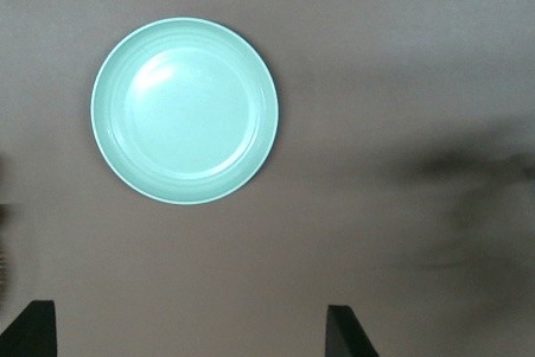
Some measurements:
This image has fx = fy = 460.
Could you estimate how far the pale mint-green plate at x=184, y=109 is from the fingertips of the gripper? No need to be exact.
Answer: I estimate 14 in.
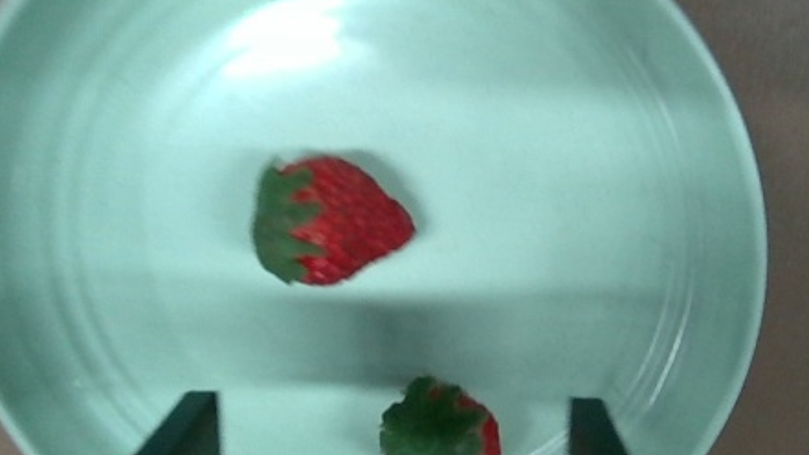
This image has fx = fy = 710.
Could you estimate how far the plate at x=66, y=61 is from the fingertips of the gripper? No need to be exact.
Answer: I estimate 5 in.
